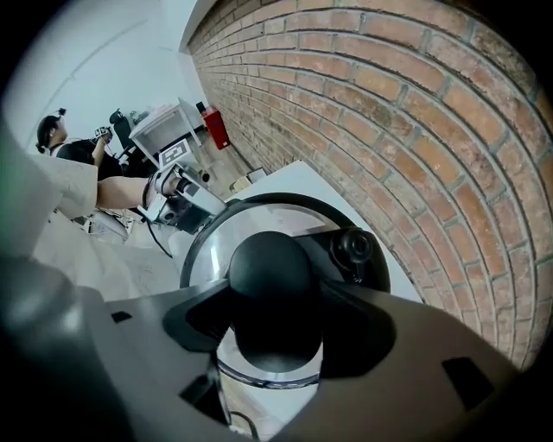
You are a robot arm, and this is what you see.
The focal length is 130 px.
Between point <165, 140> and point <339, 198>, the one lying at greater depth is point <165, 140>.
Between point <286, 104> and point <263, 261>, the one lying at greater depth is point <286, 104>.
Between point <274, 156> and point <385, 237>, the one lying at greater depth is point <274, 156>.
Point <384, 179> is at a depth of 26.6 cm.
